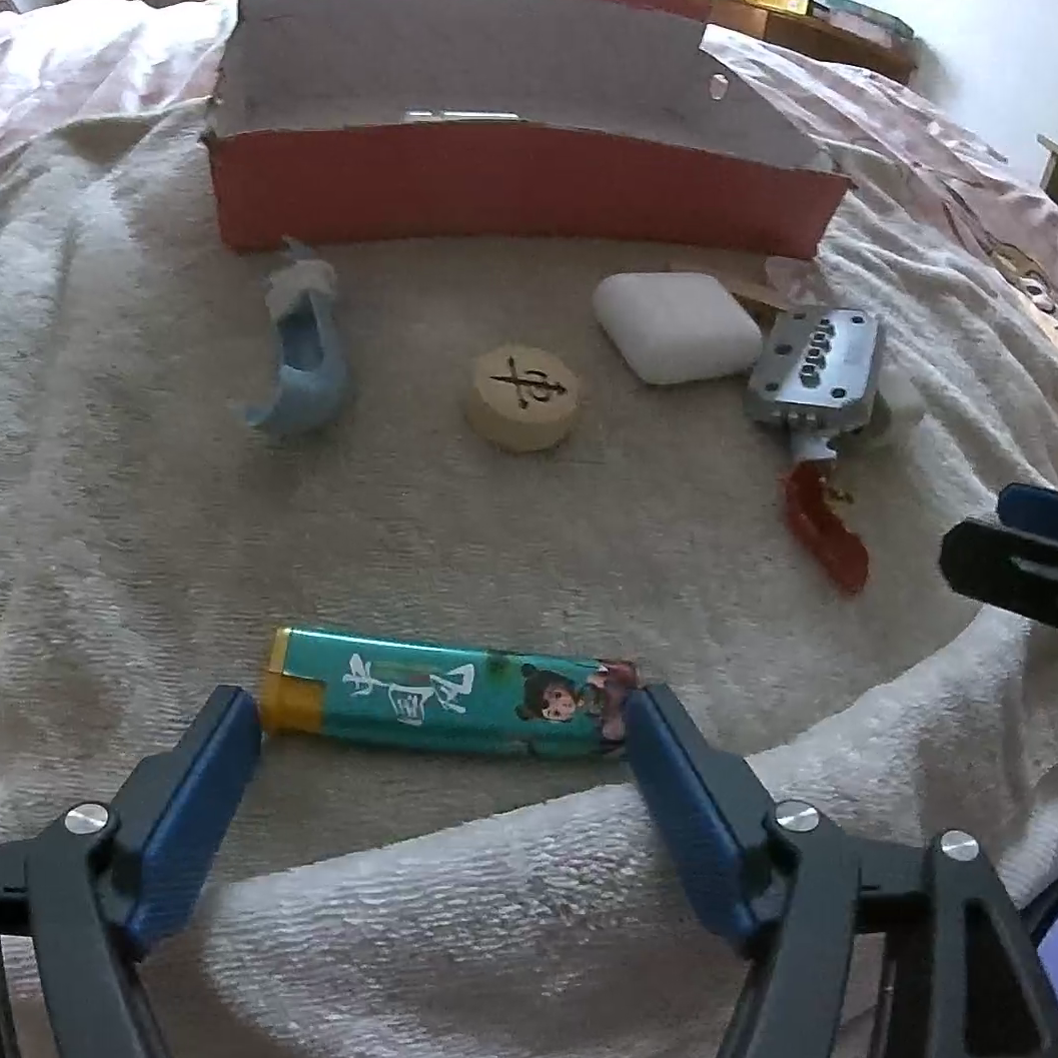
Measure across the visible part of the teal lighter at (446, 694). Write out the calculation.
Physical span ≈ 2.1 cm
Opposite edges: (441, 751), (452, 648)
Span in the image = sqrt((452 - 441)^2 + (751 - 648)^2) = 104 px
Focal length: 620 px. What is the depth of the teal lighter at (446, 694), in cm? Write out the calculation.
Depth = focal length * physical span / span in the image = 620 * 2.1 / 104 = 12.5 cm
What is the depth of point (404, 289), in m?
0.20
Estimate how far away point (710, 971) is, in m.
0.09
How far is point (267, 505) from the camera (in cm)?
14.8
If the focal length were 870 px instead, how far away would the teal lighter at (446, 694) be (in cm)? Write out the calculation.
Depth = focal length * physical span / span in the image = 870 * 2.1 / 104 = 17.6 cm
